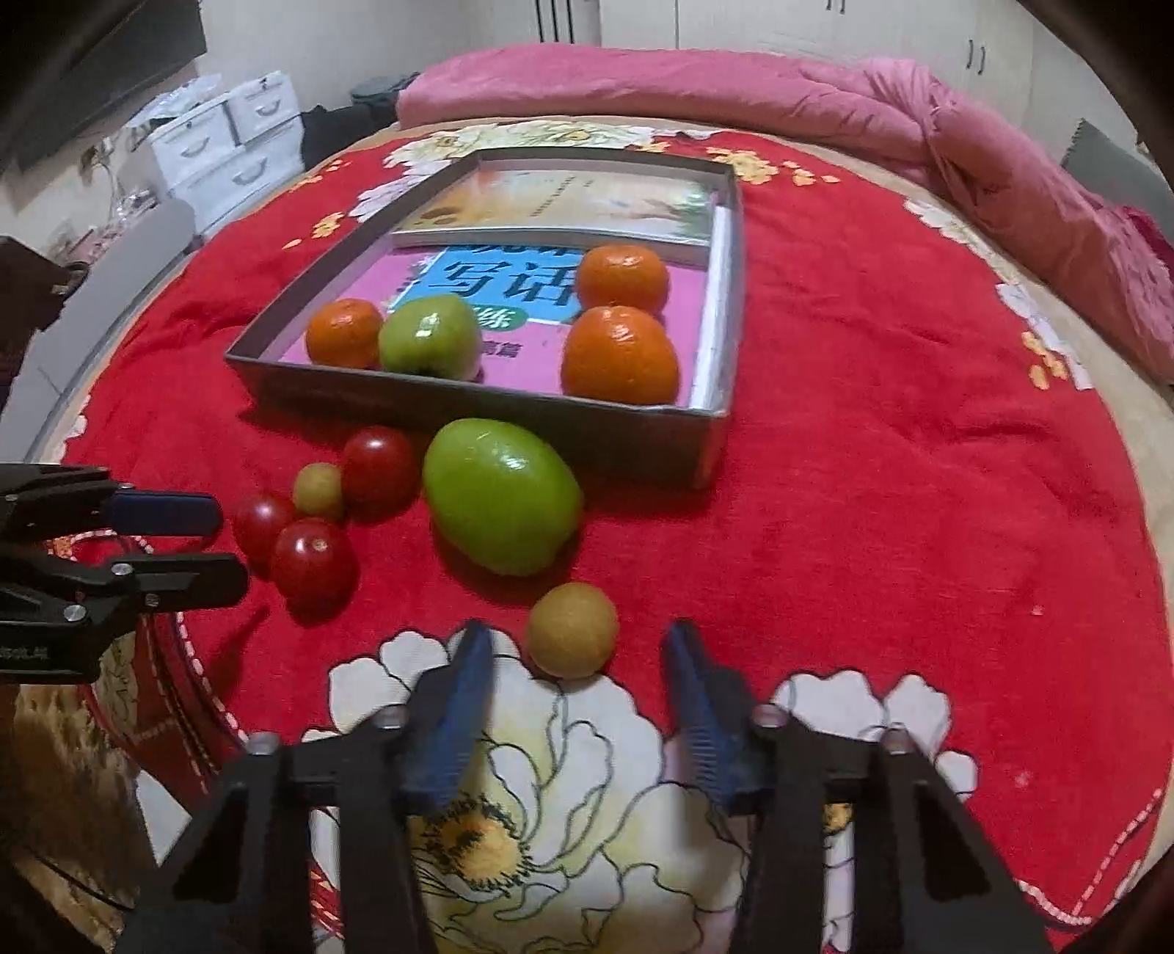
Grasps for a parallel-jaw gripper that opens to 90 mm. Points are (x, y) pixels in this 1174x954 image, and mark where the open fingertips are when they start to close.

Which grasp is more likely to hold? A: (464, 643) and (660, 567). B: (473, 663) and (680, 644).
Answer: A

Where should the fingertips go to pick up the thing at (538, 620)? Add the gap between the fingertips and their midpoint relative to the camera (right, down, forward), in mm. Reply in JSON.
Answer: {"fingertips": [[456, 631], [694, 609]], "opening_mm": 69, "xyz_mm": [-3, 31, 124]}

